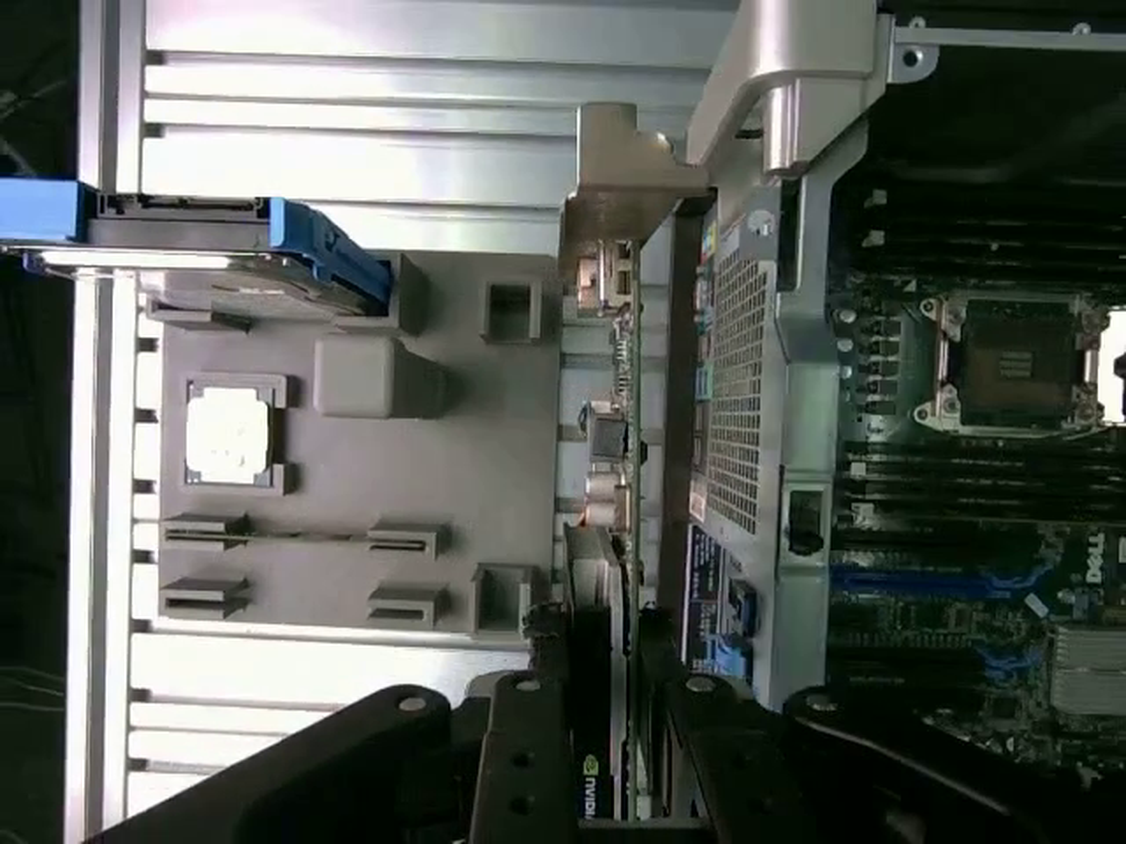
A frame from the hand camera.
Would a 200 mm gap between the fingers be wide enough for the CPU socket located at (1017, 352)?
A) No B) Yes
B) Yes
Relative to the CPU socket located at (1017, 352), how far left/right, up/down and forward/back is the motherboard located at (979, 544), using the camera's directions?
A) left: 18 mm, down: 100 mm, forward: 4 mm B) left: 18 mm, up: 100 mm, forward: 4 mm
A) left: 18 mm, down: 100 mm, forward: 4 mm
